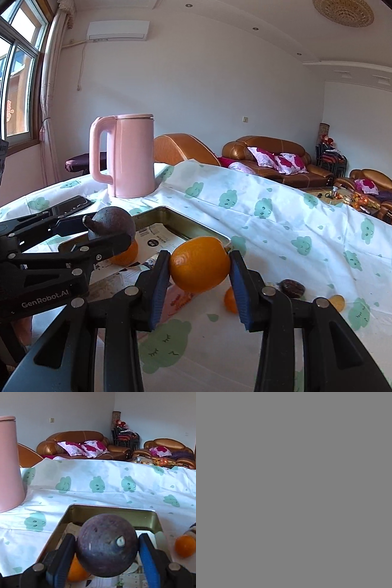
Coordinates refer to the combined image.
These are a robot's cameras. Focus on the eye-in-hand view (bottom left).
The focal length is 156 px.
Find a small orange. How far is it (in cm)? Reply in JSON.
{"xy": [186, 545], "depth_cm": 20.6}
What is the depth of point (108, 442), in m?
3.86
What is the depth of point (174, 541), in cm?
25.3
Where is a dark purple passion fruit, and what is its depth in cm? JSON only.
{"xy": [107, 545], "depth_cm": 9.8}
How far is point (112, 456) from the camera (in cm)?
311.9
